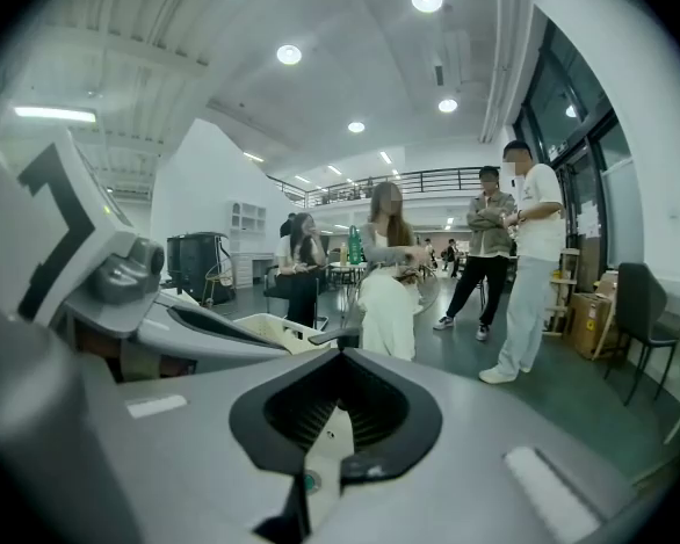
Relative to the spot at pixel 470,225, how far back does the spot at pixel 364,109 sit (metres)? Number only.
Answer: 2.66
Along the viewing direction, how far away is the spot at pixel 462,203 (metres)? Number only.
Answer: 4.31
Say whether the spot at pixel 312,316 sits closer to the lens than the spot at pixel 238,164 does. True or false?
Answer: true
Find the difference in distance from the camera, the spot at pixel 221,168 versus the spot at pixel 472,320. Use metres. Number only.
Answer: 1.22
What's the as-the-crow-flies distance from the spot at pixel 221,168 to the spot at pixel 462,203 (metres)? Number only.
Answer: 6.32
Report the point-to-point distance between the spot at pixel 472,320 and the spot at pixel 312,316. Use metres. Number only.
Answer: 1.84
